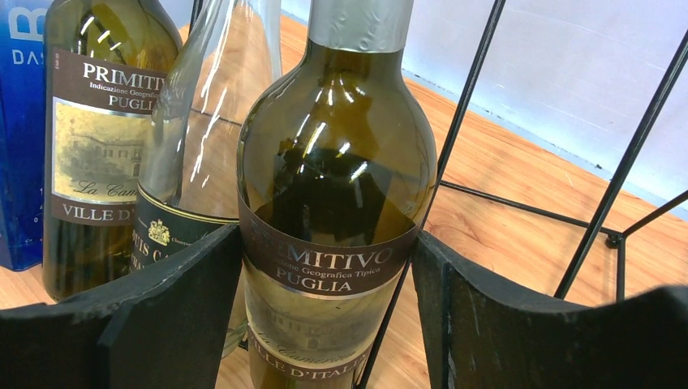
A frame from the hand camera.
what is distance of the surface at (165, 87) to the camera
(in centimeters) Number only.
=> 19.0
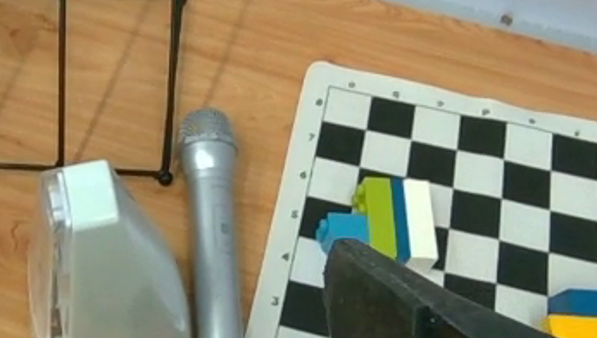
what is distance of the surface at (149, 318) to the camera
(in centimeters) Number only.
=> 44.6
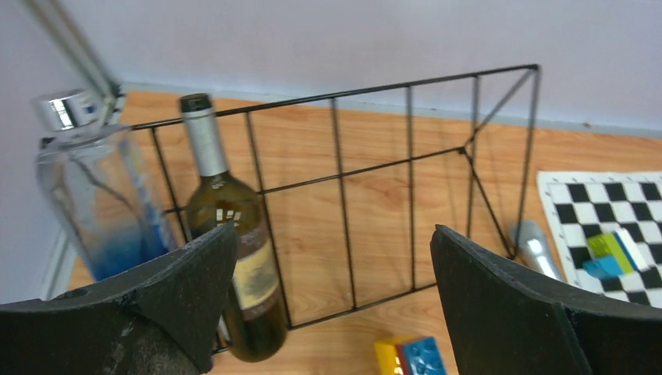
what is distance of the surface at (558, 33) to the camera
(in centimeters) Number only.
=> 47.2
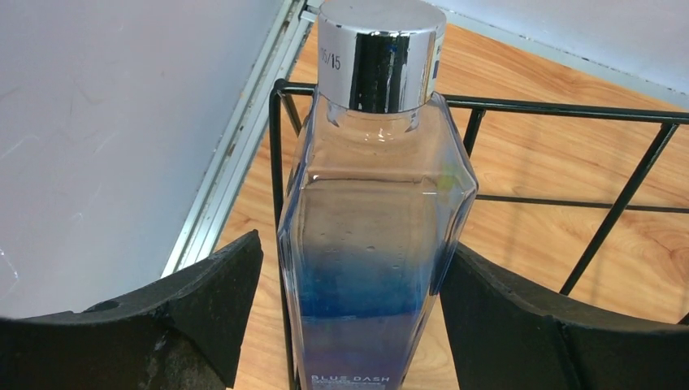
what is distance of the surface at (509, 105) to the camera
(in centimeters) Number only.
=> 14.5
